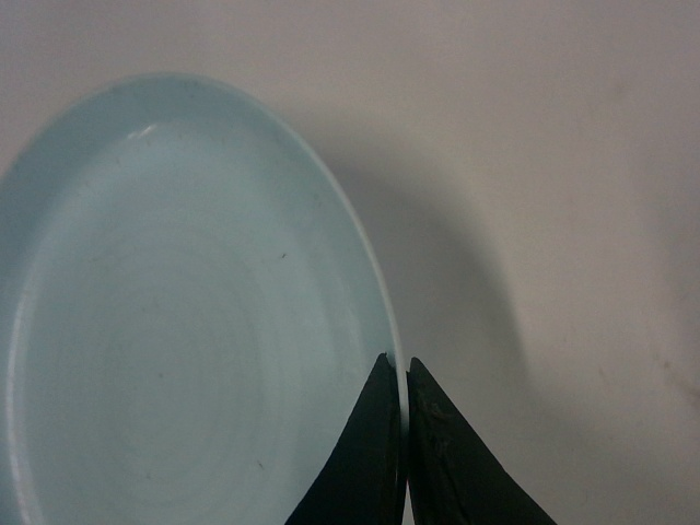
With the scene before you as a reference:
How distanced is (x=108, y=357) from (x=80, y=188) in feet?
0.197

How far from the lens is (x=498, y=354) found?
0.119 meters

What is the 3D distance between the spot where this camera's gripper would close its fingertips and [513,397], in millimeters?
37

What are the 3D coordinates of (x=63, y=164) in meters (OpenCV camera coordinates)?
(-0.100, -0.037, 0.149)

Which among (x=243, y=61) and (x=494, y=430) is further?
(x=243, y=61)

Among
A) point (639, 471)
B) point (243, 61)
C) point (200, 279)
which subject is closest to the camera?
point (639, 471)

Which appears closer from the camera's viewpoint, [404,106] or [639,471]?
[639,471]

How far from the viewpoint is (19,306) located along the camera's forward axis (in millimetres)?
163

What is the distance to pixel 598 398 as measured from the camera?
0.358 ft

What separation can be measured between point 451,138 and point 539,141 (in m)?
0.025

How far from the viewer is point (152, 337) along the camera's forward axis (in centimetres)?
13.8

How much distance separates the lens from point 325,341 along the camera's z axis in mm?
112

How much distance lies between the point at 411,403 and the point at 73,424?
131 mm

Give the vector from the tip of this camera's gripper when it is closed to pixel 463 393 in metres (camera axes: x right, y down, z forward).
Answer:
(0.021, 0.011, 0.021)

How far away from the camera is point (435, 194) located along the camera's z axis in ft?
0.428

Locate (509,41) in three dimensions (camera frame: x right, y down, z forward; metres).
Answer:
(0.044, -0.068, 0.127)

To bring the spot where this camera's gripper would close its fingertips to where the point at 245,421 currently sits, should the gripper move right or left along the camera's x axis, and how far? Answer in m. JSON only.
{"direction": "left", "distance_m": 0.040}

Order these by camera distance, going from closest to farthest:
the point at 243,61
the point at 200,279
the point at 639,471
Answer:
1. the point at 639,471
2. the point at 200,279
3. the point at 243,61

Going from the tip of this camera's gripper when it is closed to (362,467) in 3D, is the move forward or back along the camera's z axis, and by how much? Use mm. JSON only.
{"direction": "back", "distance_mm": 34}

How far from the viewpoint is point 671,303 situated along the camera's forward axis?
10.6 centimetres

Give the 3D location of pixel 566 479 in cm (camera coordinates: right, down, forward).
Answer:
(5.2, 5.2, 11.0)

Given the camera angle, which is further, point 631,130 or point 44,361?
point 44,361

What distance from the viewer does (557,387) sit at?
0.113m

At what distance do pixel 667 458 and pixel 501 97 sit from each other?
4.02 inches

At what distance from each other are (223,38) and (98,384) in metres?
0.138

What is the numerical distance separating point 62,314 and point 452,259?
0.137 meters

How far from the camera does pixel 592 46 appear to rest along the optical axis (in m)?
0.118
